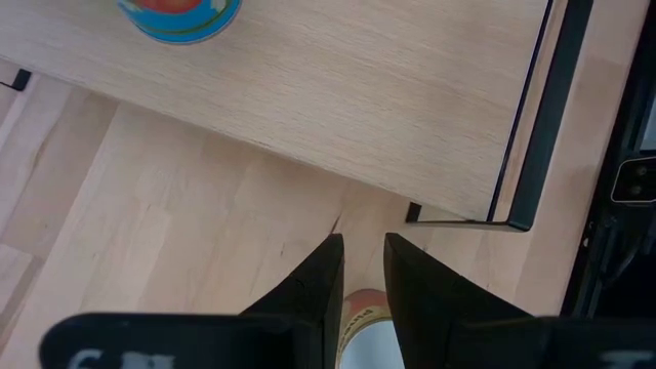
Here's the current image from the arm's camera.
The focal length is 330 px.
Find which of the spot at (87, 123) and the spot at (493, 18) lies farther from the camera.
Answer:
spot at (87, 123)
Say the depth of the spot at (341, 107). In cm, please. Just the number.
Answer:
18.0
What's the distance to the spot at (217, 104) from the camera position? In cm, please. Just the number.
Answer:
17.8
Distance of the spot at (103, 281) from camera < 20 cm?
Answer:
No
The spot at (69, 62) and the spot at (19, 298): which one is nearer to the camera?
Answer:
spot at (69, 62)
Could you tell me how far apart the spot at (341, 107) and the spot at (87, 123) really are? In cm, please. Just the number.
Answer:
28.0
